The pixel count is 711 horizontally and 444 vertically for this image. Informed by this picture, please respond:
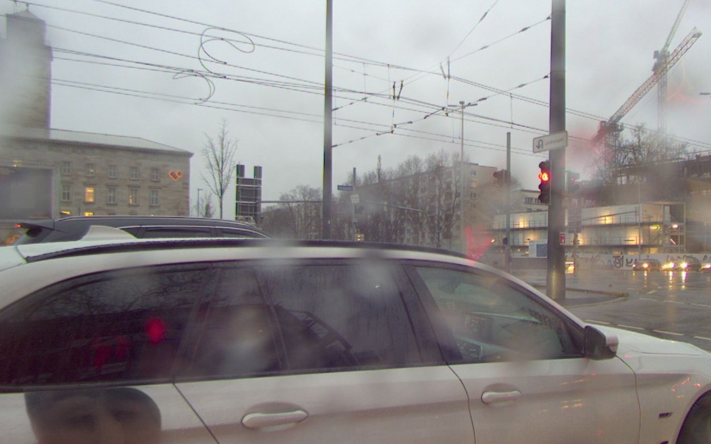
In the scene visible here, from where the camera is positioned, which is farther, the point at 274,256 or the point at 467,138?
the point at 467,138

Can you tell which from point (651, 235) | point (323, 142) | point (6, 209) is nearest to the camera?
point (323, 142)

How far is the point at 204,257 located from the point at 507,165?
14524 millimetres

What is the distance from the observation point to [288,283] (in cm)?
220

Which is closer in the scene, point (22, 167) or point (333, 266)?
point (333, 266)

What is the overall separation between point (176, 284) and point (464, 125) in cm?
1386

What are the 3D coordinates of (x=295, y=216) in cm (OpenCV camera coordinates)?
(-24, -2, 228)

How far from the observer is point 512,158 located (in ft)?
49.5

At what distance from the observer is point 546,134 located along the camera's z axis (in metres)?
14.6

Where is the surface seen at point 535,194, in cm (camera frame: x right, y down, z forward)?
(489, -71, 1488)

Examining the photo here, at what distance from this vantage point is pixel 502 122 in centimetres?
1492

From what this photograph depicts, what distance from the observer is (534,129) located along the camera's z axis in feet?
48.6

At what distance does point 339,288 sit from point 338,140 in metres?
22.8

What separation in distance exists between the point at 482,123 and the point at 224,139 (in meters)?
11.8

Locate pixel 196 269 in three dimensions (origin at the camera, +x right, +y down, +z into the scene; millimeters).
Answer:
(-570, 163, 2042)

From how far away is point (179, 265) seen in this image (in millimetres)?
2033

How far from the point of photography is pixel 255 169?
4321cm

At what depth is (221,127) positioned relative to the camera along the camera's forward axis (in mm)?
22390

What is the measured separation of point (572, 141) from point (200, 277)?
13763 mm

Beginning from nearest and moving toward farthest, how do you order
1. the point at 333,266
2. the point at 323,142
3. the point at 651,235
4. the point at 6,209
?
the point at 333,266 < the point at 323,142 < the point at 6,209 < the point at 651,235

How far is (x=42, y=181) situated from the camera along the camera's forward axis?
49.1m

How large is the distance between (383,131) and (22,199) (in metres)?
38.3

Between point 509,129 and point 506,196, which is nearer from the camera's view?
point 509,129
